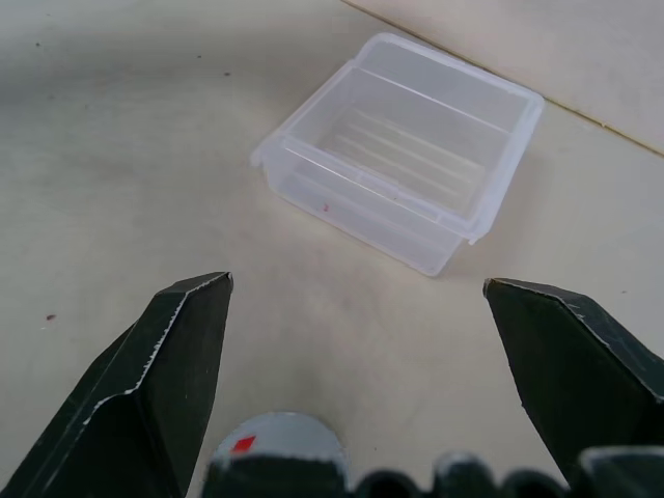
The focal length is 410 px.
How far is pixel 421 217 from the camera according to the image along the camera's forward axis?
0.17 metres

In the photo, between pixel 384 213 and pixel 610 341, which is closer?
pixel 610 341

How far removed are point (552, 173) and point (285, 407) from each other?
0.682ft

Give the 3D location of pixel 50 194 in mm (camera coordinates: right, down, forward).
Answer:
(-135, -26, 198)

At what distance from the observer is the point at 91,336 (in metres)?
0.16

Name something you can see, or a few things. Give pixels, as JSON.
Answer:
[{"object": "lid", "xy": [278, 441]}]

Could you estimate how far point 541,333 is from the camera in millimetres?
78

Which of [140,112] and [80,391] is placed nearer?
[80,391]

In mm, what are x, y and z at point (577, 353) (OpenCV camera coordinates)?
(42, 18, 69)

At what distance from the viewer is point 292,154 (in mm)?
177

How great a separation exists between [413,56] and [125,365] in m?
0.22

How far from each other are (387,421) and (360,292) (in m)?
0.06

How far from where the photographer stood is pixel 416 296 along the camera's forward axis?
19.2 cm

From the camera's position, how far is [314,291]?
0.19m

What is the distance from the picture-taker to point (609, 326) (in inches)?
2.66

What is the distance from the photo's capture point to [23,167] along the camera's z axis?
0.20m

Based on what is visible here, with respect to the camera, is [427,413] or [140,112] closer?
[427,413]

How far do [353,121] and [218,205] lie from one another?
0.315 ft
